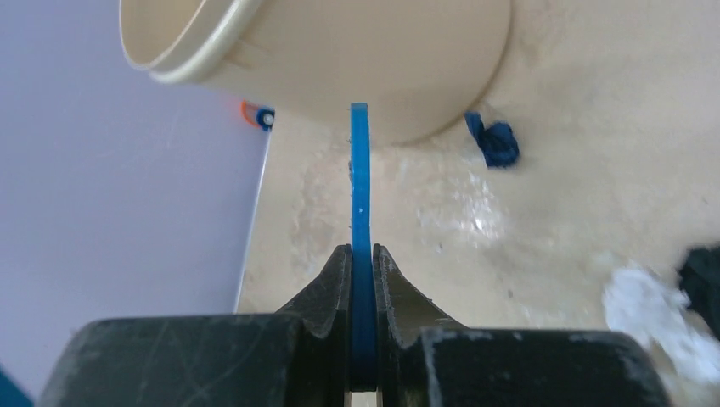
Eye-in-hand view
Question: What's nearer the camera in this picture, point (x=452, y=193) or the blue hand brush at (x=360, y=170)?
Answer: The blue hand brush at (x=360, y=170).

Question: What's nearer the camera in this picture, the navy scrap at (x=492, y=142) or the large beige bucket at (x=340, y=52)?
Answer: The large beige bucket.

Question: What's nearer the camera in this picture, point (x=44, y=244) or the white scrap at (x=654, y=314)?
Answer: The white scrap at (x=654, y=314).

Question: What's nearer the camera in this picture, point (x=289, y=154) or point (x=547, y=36)?
Answer: Point (x=547, y=36).

Question: What's nearer the camera in this picture, point (x=279, y=19) or point (x=40, y=47)?
Answer: Point (x=279, y=19).

Question: I want to know how far point (x=24, y=383) is from the camera. Measure in inches.
Answer: About 17.8 inches.

Question: The blue hand brush at (x=360, y=170) is how far from the large beige bucket at (x=340, y=52) (inches)?
Answer: About 4.2 inches.

